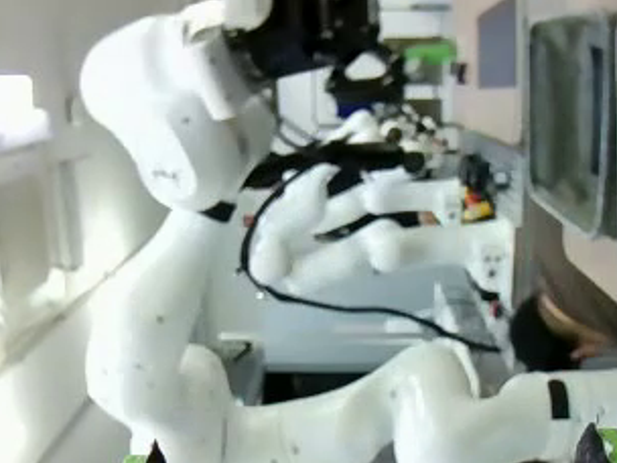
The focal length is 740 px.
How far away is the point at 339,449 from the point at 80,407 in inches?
118.73

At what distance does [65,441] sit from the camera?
340.1cm

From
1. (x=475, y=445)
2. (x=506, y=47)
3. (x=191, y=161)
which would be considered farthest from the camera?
(x=506, y=47)

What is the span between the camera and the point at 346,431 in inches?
35.13

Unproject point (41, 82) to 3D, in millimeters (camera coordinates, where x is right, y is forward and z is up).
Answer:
(-1265, 3334, 712)

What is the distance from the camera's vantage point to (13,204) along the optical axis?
302.6 centimetres

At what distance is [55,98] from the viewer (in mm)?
3511

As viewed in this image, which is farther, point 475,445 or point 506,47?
point 506,47

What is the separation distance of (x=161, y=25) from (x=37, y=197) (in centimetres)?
287.1

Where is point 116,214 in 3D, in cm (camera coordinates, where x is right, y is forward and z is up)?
(-115.3, 437.8, 10.9)

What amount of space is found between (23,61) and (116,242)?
1.489 m

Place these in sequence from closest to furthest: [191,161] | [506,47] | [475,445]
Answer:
[191,161] → [475,445] → [506,47]

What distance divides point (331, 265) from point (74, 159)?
2221 mm

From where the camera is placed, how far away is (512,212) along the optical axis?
1.963m

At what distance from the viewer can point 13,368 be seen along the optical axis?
9.466 ft

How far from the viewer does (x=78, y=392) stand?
11.642 feet

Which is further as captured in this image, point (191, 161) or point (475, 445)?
point (475, 445)

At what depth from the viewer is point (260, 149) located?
2.203 feet

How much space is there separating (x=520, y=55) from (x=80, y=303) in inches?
106.56

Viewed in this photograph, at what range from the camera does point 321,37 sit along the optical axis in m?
0.577

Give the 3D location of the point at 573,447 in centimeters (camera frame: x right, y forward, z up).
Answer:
(33.2, 86.6, -27.0)

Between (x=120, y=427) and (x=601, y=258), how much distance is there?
384.7cm
